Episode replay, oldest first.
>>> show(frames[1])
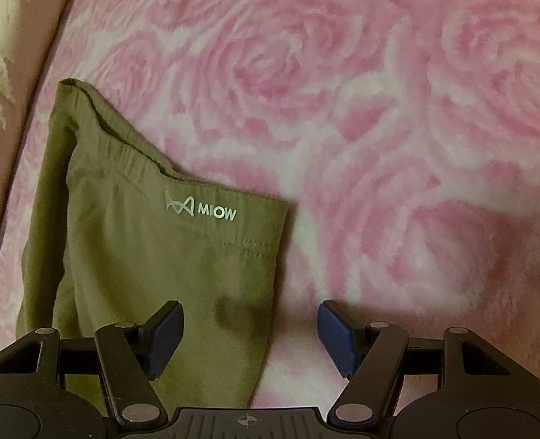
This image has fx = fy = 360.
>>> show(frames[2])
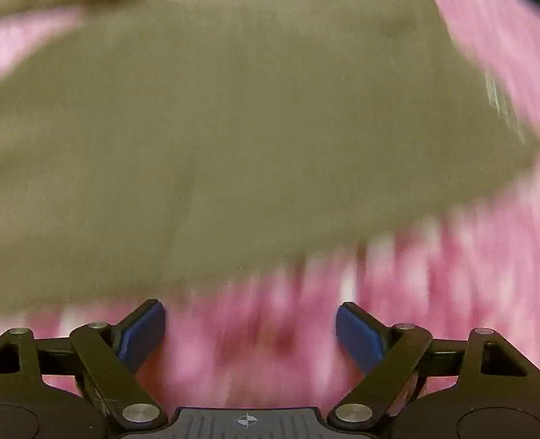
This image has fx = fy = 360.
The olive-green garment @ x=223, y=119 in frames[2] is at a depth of 7.9 in.
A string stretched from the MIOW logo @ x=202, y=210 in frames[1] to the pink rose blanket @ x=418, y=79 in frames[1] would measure 4.9 in.
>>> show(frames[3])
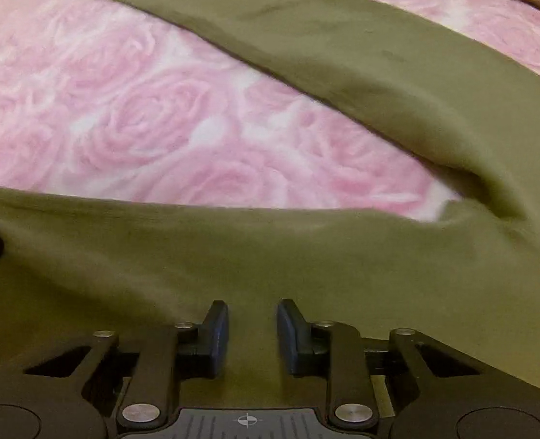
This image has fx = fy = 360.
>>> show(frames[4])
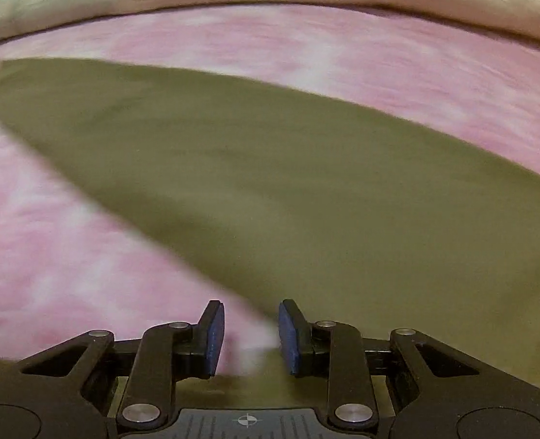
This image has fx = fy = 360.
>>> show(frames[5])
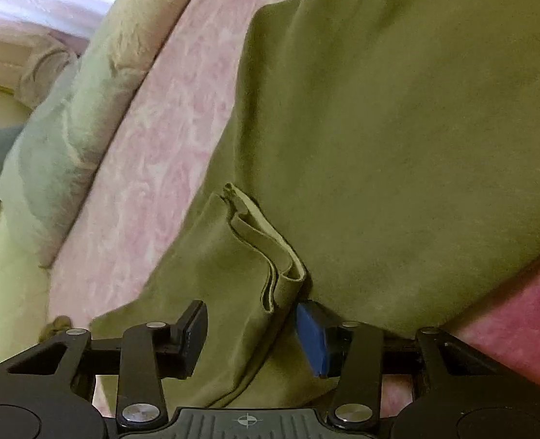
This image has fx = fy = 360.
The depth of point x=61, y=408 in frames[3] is 2.0 in.
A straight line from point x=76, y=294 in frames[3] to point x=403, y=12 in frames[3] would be 14.1 in long.
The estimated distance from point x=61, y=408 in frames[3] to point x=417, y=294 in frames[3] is 5.7 in.
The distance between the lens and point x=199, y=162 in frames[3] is 8.7 in.
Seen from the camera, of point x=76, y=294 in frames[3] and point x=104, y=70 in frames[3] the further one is point x=104, y=70 in frames[3].
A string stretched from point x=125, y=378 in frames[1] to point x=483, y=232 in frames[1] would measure 5.0 in.
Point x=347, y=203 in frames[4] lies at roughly 9.2 in from the camera.
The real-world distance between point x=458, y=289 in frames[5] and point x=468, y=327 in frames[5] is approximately 0.5 in.
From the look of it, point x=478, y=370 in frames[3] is 2.6 in from the camera.
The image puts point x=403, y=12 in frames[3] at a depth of 11.7 in.
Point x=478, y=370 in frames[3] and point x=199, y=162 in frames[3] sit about 7.6 in from each other.
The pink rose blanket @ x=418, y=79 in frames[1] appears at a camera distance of 5.6 in.
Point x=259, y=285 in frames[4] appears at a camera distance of 8.1 in.
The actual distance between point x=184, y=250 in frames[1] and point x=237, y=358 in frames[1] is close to 2.5 in.
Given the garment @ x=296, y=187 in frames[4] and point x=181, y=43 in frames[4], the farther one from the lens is point x=181, y=43 in frames[4].
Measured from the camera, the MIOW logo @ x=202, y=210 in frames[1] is 7.3 in away.
